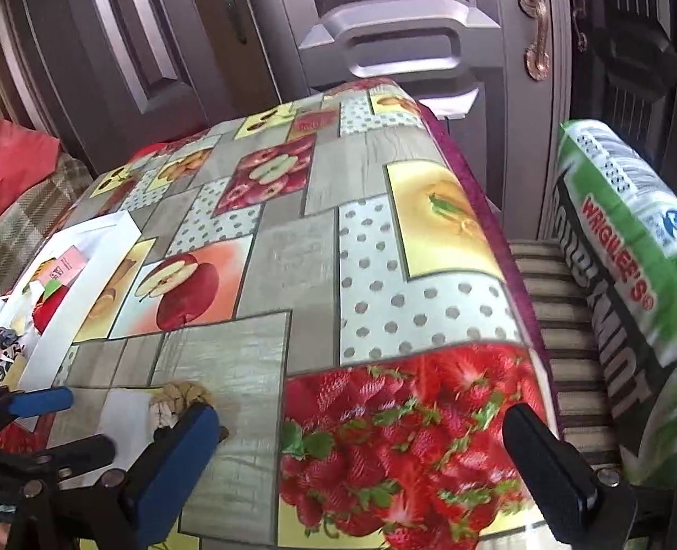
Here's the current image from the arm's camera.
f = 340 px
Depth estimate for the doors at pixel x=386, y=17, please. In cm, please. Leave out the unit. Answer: 66.1
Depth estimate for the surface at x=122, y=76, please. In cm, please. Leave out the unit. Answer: 76.9
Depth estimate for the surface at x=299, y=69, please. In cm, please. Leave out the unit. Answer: 78.4
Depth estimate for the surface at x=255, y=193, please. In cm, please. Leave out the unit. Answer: 38.8
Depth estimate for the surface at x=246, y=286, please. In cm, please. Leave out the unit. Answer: 27.5
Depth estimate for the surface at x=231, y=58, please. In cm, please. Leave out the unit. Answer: 65.4
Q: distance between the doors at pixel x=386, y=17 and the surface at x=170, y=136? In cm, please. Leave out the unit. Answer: 72.9
